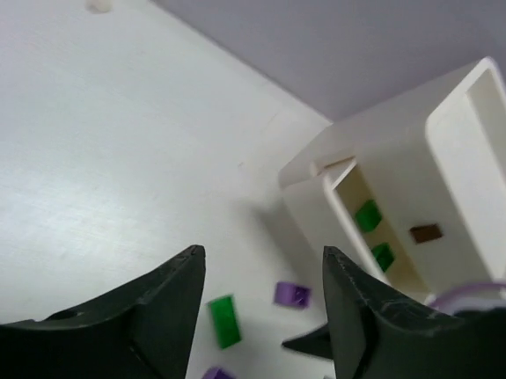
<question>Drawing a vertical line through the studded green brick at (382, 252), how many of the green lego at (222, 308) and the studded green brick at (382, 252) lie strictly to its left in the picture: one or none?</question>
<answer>one</answer>
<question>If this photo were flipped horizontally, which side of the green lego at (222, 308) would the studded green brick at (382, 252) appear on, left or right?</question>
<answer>left</answer>
